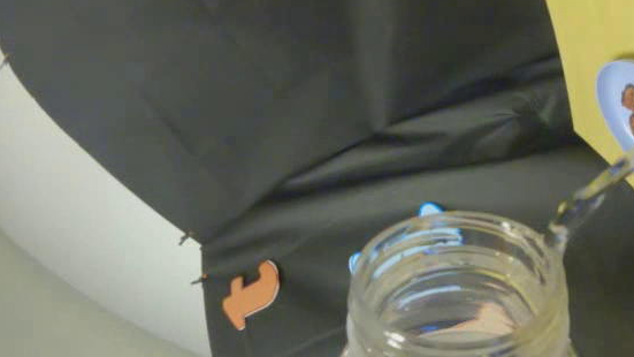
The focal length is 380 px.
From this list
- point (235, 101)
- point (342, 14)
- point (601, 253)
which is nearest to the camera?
point (601, 253)

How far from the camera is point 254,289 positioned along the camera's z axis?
124.4 cm

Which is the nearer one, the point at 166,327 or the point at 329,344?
the point at 329,344

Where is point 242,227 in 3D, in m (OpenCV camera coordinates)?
(-0.297, 0.200, 1.440)

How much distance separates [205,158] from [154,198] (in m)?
0.333

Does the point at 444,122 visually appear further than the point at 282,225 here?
No

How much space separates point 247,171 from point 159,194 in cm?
38.3

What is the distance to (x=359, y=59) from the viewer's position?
931mm

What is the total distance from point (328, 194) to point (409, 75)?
47.6cm

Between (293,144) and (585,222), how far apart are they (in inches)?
33.77

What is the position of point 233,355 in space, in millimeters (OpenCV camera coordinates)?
(-345, 656, 1167)

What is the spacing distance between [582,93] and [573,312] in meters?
0.460

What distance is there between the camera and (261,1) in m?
0.773

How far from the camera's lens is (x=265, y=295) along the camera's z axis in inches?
46.76

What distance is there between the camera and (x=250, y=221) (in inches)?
55.65

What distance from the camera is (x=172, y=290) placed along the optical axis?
6.689 ft

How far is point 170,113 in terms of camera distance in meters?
1.036

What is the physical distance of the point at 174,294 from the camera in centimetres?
206.5

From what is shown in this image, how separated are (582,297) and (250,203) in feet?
3.786

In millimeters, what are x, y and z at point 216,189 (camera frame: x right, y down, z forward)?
(-367, 32, 1337)

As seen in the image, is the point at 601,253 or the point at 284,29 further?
the point at 284,29

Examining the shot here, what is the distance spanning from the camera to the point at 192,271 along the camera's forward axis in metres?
1.874

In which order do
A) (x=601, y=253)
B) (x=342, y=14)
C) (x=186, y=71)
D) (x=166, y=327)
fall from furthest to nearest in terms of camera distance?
(x=166, y=327) → (x=186, y=71) → (x=342, y=14) → (x=601, y=253)
